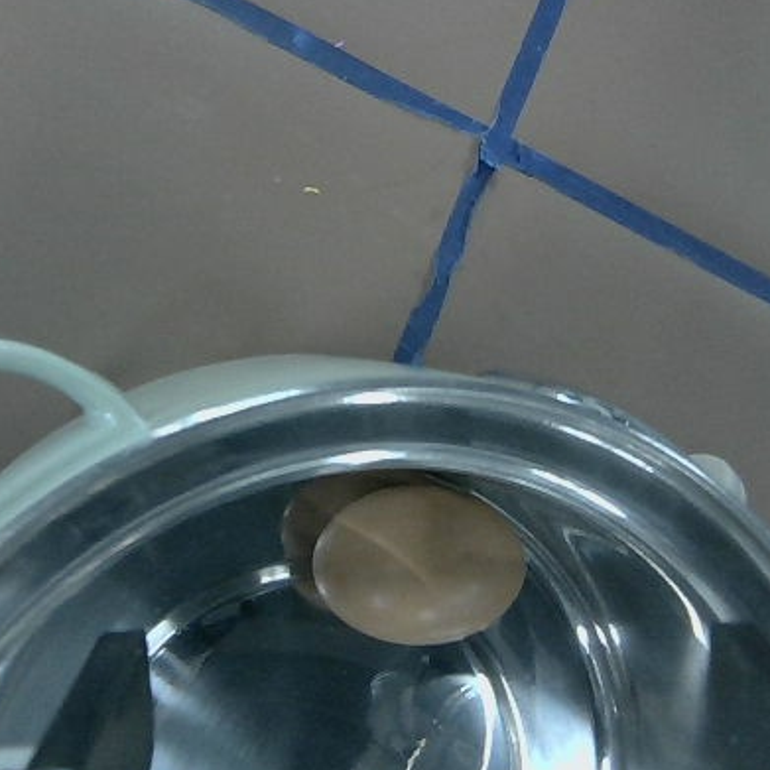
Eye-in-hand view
(1) distance camera the egg at (418, 566)
Solution: Approximately 25.1 cm
(2) Estimate the egg at (418, 566)'s real width, not how big it looks in the image.
Solution: Approximately 6.1 cm
